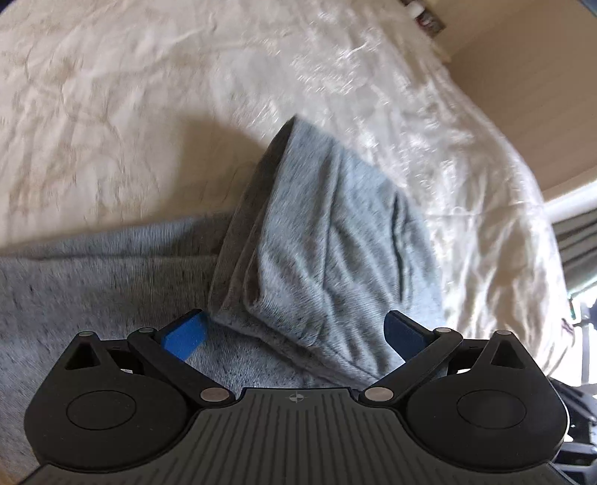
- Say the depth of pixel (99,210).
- 14.2 centimeters
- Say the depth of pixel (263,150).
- 22.1 centimeters
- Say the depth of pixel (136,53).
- 17.9 centimeters
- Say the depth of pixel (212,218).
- 17.6 centimeters
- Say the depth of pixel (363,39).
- 42.2 centimeters
